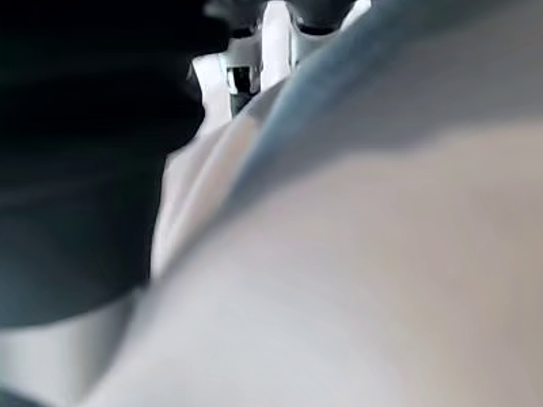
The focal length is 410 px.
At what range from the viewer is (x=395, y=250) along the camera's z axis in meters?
0.07

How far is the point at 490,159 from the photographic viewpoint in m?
0.08

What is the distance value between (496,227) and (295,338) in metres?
0.04

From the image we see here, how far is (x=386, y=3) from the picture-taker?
98 mm

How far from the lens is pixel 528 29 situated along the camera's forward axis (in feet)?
0.30

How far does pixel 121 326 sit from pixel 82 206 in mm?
29

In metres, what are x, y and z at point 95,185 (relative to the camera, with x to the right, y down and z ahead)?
(-0.026, -0.003, 0.059)

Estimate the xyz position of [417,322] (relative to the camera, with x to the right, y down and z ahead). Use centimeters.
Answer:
(2.4, 1.9, 7.0)

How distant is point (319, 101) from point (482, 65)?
0.03 metres

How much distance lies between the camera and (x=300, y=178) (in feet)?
0.28

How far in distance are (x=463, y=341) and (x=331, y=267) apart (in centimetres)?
2.3

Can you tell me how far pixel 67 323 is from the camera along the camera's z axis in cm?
7.2

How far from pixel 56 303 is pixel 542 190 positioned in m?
0.09

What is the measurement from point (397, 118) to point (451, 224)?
2.4cm

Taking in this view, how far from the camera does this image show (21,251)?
0.199 ft

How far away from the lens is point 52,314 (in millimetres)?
70

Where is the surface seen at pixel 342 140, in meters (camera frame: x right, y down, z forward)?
(0.015, -0.013, 0.085)

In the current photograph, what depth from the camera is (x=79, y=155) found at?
5.5 cm
